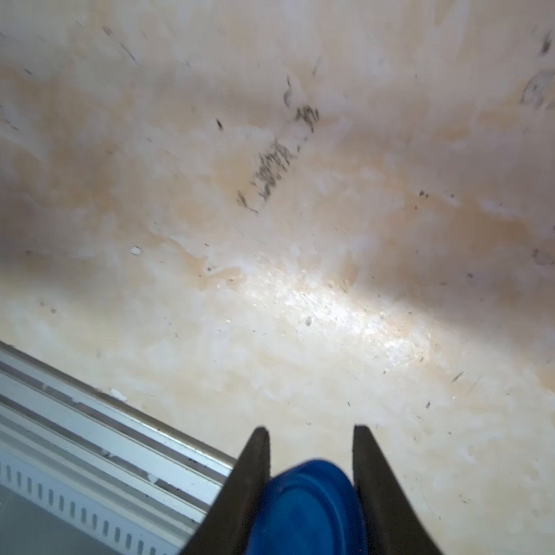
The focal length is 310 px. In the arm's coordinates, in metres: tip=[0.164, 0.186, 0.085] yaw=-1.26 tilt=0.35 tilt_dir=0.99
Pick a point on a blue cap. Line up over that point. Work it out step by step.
Blue cap: at (306, 509)
Where the gripper would land: (314, 450)
Error right in the image ≈ 0.003 m
Error up in the image ≈ 0.003 m
Image right, in the arm's axes = (cos(yaw), sin(yaw)) = (cos(-1.26), sin(-1.26)) = (0.306, -0.952)
Image up, in the arm's axes = (-sin(yaw), cos(yaw)) = (0.952, 0.306)
Move = error right × image right + error up × image up = 0.003 × (0.306, -0.952) + 0.003 × (0.952, 0.306) = (0.004, -0.002) m
Target = tip + move = (0.164, 0.186) + (0.004, -0.002) = (0.168, 0.184) m
Length of the move = √(0.004² + (-0.002)²) = 0.004 m
Lined up before moving (within 0.02 m)? 0.004 < 0.02, so yes
